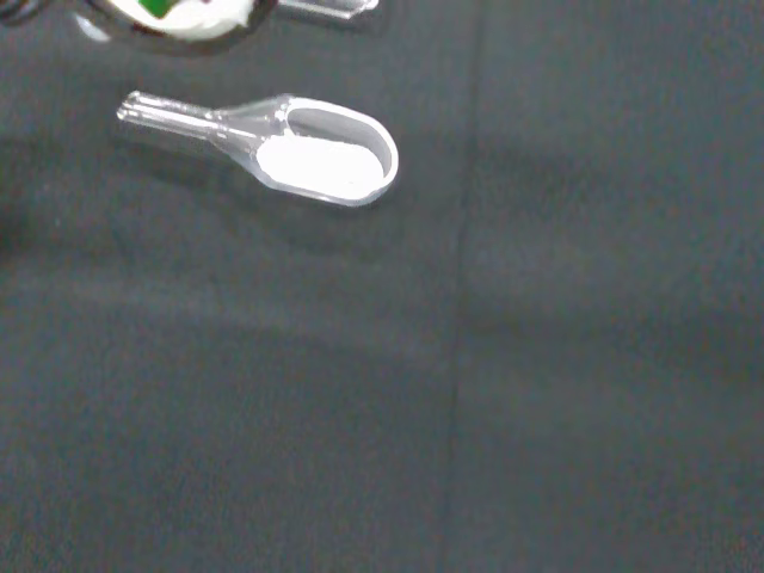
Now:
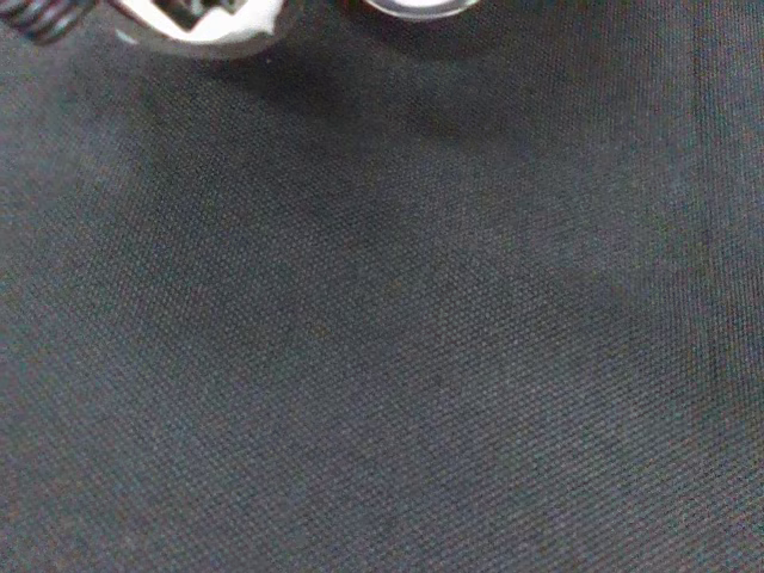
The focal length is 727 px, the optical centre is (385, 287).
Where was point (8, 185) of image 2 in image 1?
[157, 322]
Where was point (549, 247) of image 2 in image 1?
[390, 343]
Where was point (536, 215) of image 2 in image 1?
[385, 328]
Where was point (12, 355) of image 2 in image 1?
[169, 397]
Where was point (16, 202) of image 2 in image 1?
[161, 330]
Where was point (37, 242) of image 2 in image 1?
[173, 348]
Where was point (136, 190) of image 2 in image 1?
[212, 323]
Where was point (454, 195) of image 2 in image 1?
[350, 319]
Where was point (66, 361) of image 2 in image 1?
[191, 399]
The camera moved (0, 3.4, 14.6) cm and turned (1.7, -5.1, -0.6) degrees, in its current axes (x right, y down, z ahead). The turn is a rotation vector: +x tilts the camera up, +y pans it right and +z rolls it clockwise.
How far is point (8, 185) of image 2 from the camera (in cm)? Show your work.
Same point in image 1: (157, 322)
Lens distortion: small
With the camera's turn undone = (157, 322) rotated by (-1.7, 5.1, 0.6) degrees = (226, 341)
Disparity in x = 226 - 8 = 218 px
Pixels from centre = 226 - 385 = -159 px
Depth = (focal length * move right - pixels from centre * move ahead) / disparity = (727 * 0 - (-159) * 14.6) / 218 = (0 - (-2321.4)) / 218 = 2321.4 / 218 = 10.6 cm
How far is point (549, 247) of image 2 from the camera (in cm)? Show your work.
Same point in image 1: (390, 343)
Lens distortion: small
With the camera's turn undone = (390, 343) rotated by (-1.7, 5.1, 0.6) degrees = (454, 365)
Disparity in y = 365 - 247 = 118 px
Pixels from centre = 365 - 287 = 78 px
Depth = (focal length * move down - pixels from centre * move ahead) / disparity = (727 * 3.4 - 78 * 14.6) / 118 = (2471.8 - 1138.8) / 118 = 1333 / 118 = 11.3 cm
